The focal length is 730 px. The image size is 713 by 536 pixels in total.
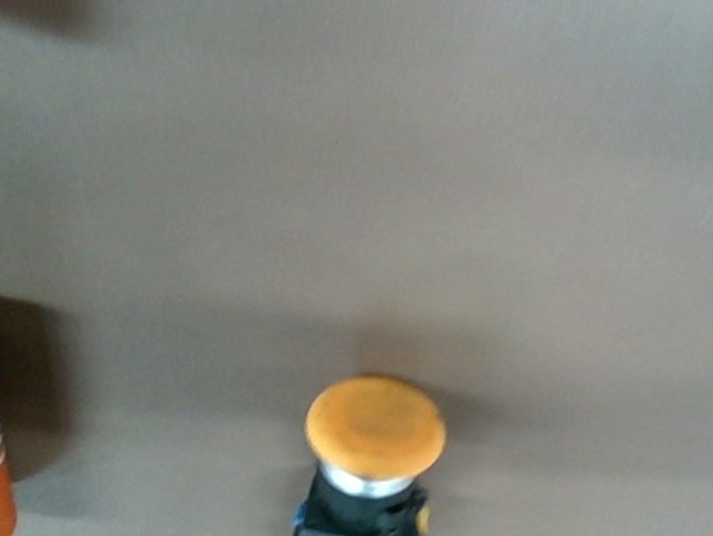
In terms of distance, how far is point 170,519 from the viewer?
0.26 meters

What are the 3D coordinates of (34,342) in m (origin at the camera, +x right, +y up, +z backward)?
(-0.096, -0.023, -0.231)

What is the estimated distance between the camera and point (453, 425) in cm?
22.5

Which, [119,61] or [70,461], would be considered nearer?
[119,61]

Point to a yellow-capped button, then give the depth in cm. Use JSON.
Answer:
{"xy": [366, 493], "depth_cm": 19.9}

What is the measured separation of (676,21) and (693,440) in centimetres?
12.6

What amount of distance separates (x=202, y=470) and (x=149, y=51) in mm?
132

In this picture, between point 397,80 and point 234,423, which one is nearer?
point 397,80

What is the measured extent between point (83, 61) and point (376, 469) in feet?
0.41

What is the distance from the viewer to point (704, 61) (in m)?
0.17

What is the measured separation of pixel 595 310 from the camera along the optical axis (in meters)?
0.20

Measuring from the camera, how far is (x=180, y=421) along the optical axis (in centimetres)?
23.7

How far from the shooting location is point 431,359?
0.21 m

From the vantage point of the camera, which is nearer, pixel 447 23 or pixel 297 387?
pixel 447 23

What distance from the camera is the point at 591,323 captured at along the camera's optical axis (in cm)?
20.3

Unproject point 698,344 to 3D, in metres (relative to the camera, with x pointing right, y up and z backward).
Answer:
(0.099, -0.022, -0.201)

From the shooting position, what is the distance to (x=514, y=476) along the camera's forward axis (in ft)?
0.76

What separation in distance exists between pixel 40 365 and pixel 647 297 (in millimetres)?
183
